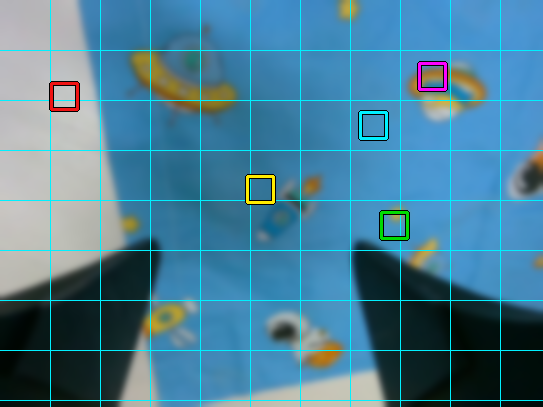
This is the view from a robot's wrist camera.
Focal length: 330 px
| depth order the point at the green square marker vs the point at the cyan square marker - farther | the point at the green square marker |
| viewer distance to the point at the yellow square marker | 21.5 cm |
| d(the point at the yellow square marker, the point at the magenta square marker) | 13.1 cm |
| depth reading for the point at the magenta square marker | 20.9 cm |
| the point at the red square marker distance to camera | 17.1 cm |
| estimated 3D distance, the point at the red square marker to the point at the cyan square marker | 18.0 cm |
